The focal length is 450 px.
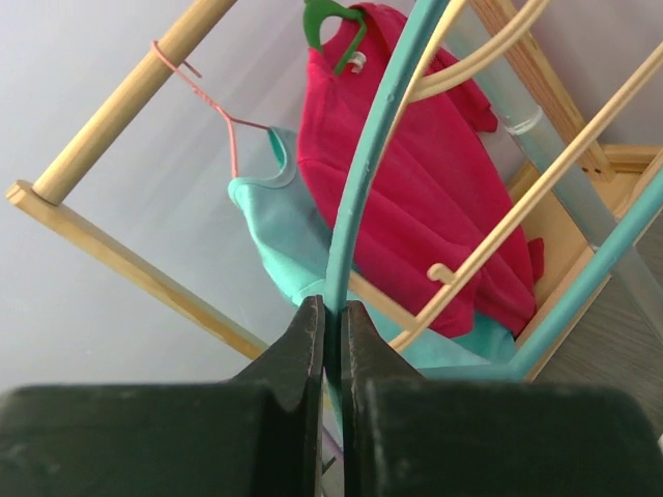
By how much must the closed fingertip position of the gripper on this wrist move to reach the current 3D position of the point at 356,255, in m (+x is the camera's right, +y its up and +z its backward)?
(0.023, 0.014, -0.256)

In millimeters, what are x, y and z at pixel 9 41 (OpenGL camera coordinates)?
(-367, 236, -517)

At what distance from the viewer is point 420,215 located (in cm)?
45.6

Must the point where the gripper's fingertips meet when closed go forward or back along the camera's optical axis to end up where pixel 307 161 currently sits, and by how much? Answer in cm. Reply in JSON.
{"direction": "forward", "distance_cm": 23.4}

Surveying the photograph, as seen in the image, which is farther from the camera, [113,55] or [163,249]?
[163,249]

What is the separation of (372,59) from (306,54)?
131 millimetres

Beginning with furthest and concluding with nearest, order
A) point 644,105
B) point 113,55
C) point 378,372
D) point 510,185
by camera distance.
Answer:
point 510,185
point 644,105
point 113,55
point 378,372

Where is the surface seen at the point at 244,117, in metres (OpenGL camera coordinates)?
(-0.119, 0.180, -0.619)

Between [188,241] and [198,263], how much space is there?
0.035 meters

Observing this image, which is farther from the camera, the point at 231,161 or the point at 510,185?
the point at 510,185

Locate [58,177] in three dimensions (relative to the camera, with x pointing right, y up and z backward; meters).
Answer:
(-0.258, 0.067, -0.427)

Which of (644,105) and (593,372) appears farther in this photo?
(644,105)

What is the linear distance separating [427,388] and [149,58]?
481 millimetres

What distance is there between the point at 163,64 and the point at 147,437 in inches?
18.55

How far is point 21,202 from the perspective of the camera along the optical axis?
0.411 meters

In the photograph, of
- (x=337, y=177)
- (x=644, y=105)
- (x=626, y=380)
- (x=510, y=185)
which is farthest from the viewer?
(x=510, y=185)

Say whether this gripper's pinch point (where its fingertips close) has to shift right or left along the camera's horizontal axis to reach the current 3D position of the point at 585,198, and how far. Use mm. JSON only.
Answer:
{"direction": "right", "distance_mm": 164}

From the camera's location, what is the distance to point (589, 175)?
68.4cm

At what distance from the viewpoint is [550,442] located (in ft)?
0.102

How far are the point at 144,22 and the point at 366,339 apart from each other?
0.590 meters

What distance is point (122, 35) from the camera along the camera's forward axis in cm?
55.0

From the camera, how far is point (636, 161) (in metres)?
0.612

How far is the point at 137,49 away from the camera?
557 mm

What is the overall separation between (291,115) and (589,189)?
1.457ft

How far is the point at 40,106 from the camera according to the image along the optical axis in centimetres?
54.4

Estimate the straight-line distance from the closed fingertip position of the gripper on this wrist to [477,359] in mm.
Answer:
226

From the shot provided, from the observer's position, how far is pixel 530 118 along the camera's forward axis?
0.835 feet
